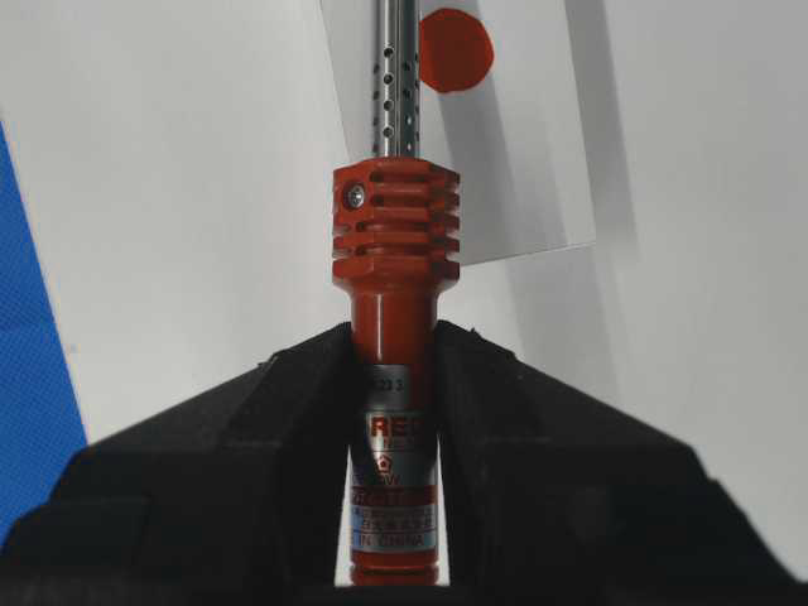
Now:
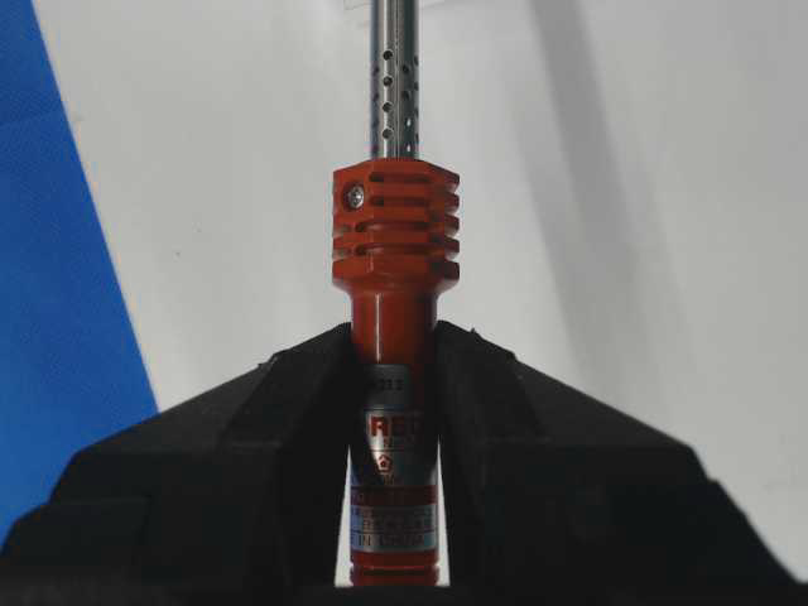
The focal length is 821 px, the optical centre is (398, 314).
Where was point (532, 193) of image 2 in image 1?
hidden
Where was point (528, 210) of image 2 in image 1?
hidden
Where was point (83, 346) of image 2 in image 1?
hidden
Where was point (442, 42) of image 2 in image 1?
[470, 298]
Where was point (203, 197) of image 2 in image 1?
hidden
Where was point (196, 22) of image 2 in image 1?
[207, 257]
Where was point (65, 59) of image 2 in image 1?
[61, 284]
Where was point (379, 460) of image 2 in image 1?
moved
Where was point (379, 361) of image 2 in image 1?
moved
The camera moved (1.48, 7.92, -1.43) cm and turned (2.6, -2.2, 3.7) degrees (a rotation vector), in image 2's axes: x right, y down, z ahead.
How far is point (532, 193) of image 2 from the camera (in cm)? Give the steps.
Match in image 1: hidden, so can't triangulate
Estimated depth ≈ 23.1 cm
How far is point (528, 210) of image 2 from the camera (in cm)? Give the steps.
Match in image 1: hidden, so can't triangulate
Estimated depth ≈ 23.1 cm
